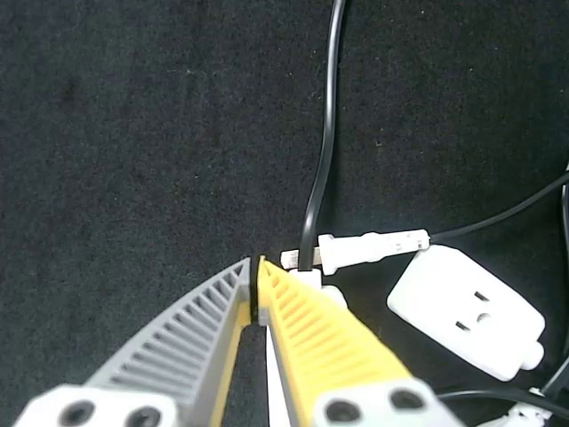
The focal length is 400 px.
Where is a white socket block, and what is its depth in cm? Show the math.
Pixel: (451, 298)
Edges: (407, 268), (541, 360)
Size in the image = sqrt((541 - 407)**2 + (360 - 268)**2) = 163 px
Actual size ~ 5.7 cm
Depth = focal length * actual size / size in the image = 400 * 5.7 / 163 = 14.0 cm
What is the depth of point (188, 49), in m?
0.167
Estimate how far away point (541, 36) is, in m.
0.164
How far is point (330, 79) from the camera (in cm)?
16.3
